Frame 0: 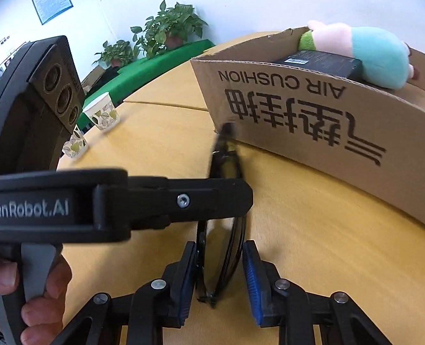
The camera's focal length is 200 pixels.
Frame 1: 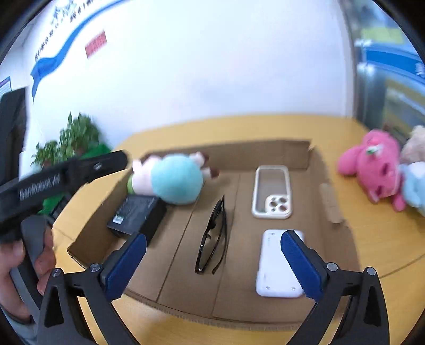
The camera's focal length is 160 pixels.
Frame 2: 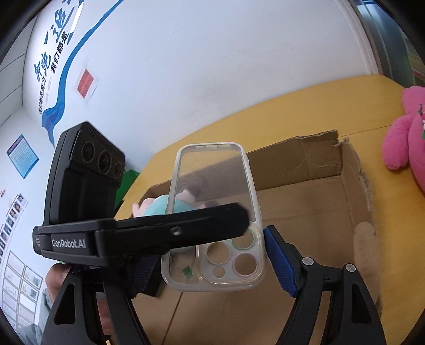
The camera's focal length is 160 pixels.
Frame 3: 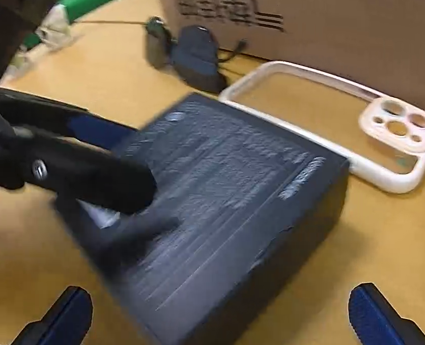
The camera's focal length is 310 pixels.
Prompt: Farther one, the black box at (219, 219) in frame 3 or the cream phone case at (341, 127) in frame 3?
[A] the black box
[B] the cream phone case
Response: [B]

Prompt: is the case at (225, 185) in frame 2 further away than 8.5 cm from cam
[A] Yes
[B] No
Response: [A]

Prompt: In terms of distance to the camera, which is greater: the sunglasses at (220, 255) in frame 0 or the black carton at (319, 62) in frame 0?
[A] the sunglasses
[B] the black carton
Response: [B]

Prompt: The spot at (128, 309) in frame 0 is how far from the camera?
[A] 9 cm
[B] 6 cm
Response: [B]

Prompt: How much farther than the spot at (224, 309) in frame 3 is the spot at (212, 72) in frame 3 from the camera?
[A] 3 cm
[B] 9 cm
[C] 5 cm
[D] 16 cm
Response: [D]

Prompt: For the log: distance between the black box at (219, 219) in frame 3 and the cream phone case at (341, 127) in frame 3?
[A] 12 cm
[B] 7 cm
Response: [A]

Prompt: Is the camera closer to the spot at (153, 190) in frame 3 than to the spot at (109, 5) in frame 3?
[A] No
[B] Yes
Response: [B]

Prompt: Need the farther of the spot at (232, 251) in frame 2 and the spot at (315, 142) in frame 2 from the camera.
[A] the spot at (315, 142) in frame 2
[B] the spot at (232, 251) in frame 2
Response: [A]

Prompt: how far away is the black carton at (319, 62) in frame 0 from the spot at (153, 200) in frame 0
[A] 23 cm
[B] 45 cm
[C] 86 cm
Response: [A]

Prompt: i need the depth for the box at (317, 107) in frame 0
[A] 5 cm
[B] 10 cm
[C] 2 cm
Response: [B]

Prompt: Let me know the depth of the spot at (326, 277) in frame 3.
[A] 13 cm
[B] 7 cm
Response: [A]

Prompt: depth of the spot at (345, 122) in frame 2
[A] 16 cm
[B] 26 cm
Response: [B]

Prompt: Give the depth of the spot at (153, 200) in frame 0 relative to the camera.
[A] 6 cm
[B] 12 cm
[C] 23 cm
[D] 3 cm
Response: [A]

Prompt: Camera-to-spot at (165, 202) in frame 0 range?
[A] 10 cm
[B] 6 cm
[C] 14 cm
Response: [B]

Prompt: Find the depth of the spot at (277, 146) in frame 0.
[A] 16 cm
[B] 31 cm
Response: [A]

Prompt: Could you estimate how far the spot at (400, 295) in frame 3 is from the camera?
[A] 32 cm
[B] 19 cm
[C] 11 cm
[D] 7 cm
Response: [C]

